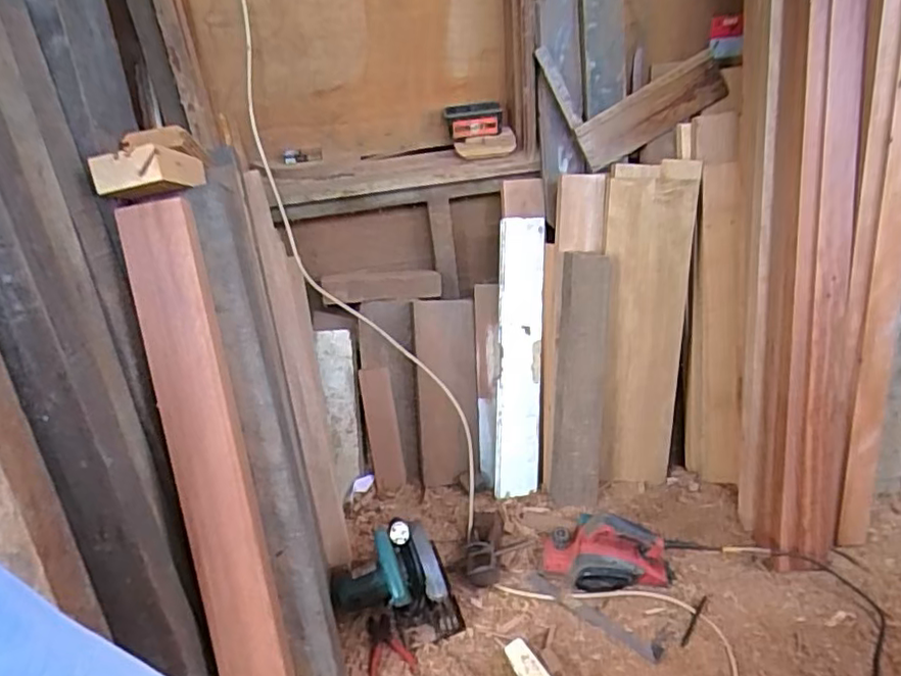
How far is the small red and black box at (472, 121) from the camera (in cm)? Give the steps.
Edge pixels: (444, 120), (502, 112)
Physical size ≈ 14.0 cm
Apparent size = sqrt((502 - 444)^2 + (120 - 112)^2) = 59 px
Focal length ≈ 630 px
Depth = focal length * physical size / apparent size = 630 * 14.0 / 59 = 149.5 cm
